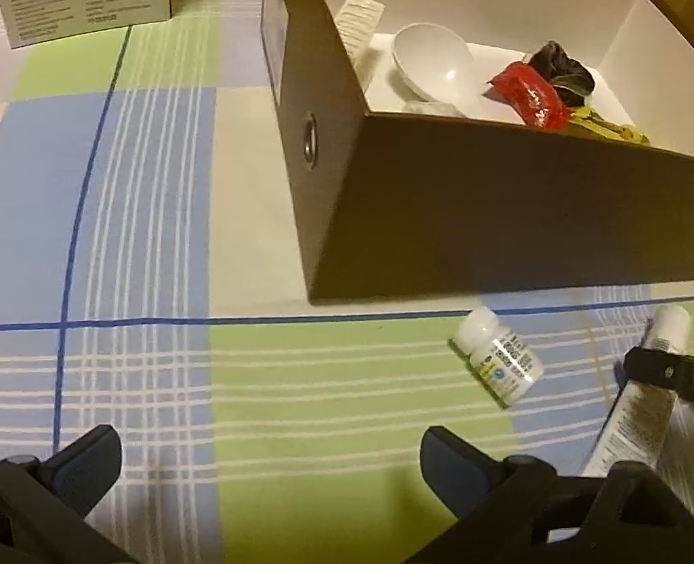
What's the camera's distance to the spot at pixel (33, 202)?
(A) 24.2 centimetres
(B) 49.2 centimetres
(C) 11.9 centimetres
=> A
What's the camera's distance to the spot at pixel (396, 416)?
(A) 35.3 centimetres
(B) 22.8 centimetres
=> B
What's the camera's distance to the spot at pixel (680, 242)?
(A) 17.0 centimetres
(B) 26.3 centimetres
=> B
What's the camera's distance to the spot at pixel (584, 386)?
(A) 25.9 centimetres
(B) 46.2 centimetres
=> A
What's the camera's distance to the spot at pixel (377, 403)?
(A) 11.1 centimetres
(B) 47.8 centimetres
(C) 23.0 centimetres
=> C
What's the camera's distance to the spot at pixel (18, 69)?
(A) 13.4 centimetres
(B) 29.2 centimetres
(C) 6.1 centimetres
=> B
